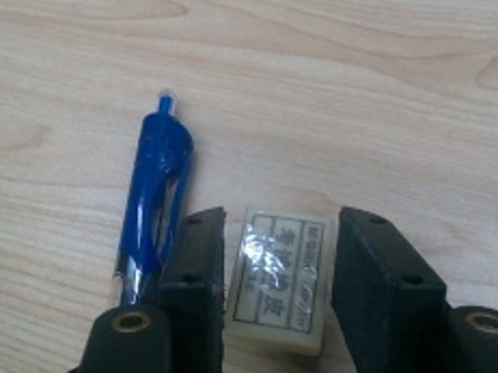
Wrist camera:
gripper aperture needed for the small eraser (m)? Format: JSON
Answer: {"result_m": 0.022}
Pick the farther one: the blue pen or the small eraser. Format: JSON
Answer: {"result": "blue pen"}
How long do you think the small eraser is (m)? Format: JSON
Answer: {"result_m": 0.032}
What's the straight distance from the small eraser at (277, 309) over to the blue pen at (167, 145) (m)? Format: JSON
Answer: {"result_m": 0.056}
